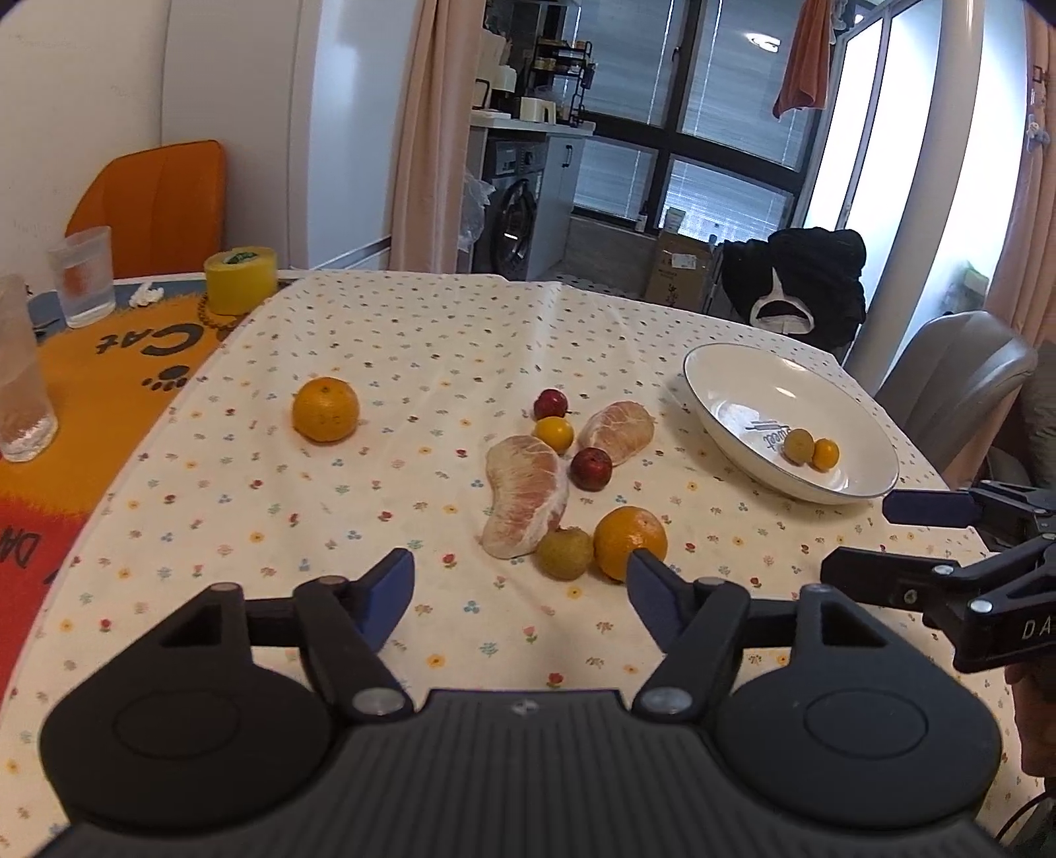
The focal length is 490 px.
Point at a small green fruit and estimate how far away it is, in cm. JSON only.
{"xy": [565, 553], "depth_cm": 23.6}
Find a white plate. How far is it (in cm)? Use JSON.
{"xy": [740, 390], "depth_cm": 41.6}
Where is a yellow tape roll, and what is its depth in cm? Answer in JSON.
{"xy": [239, 279], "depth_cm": 40.9}
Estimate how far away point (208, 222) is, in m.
0.757
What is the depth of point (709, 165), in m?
2.343
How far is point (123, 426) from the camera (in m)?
0.275
